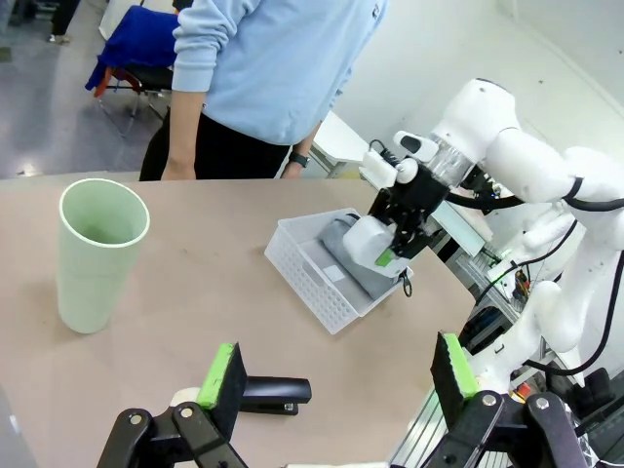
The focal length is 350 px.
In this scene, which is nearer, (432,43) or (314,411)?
(314,411)

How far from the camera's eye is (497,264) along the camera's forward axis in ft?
6.142

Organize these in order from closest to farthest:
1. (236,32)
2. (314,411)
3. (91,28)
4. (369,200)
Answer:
(314,411) → (236,32) → (369,200) → (91,28)

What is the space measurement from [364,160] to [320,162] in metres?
0.931

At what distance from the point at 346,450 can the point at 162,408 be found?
0.253 m

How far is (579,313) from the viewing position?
2.246 feet

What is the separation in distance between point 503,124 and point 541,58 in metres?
2.856

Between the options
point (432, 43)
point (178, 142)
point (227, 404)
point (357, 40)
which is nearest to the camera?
point (227, 404)

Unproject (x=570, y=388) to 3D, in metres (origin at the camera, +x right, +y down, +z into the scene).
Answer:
(1.825, 1.056, 1.869)

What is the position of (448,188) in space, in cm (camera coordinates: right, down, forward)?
(21.1, -7.9, 51.9)

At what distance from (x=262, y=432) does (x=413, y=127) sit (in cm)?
316.4

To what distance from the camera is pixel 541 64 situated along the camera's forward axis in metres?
2.326

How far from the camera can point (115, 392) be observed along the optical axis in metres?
0.310

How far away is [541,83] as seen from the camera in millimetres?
2366

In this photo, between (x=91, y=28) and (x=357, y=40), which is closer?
(x=357, y=40)

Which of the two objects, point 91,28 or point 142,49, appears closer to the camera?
point 142,49

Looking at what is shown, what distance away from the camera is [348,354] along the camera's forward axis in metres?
0.571

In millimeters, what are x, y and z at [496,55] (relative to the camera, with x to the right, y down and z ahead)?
(1621, -1631, 2532)

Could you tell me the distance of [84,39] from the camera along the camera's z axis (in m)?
2.664

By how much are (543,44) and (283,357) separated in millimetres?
3291

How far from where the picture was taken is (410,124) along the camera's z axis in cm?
310.6

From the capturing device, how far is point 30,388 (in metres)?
0.248

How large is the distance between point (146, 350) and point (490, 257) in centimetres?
222.5
